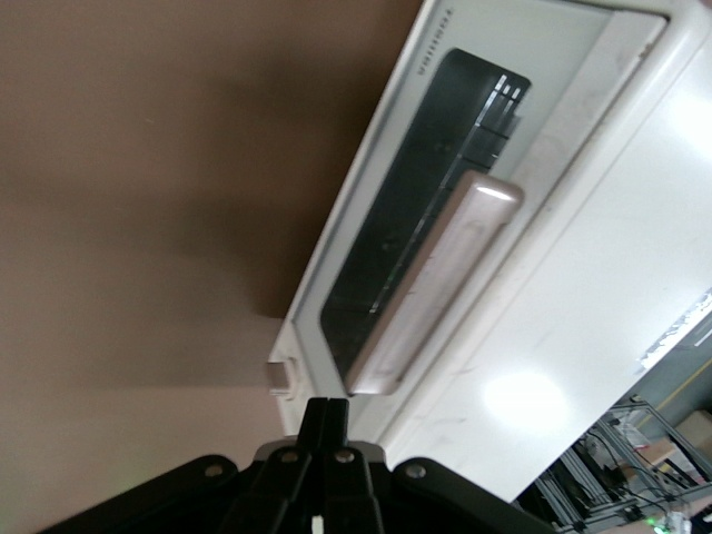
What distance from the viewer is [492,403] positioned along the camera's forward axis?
0.254 meters

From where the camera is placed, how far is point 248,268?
1.271ft

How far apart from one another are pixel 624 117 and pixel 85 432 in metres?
0.524

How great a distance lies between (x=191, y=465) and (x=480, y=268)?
0.143m

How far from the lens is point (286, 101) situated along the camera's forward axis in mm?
311

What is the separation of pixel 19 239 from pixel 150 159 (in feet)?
0.359

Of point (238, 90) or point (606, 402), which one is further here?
point (606, 402)

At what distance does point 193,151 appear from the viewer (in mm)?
308

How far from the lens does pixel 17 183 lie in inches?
11.00

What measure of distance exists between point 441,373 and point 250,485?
0.452 ft

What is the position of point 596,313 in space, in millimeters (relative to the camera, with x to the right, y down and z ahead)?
(128, 25, 232)

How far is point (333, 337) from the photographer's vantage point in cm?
32.6

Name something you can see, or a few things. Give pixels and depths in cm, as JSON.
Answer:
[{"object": "oven door", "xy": [412, 211], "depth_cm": 32.3}]

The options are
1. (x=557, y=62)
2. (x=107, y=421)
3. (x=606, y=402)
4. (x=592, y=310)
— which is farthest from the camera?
(x=107, y=421)

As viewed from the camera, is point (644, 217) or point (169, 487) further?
point (644, 217)

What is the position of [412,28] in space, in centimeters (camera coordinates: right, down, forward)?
(3.7, -17.4, 31.0)

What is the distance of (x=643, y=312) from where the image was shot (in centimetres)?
25.1

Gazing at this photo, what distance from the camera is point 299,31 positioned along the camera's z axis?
286mm
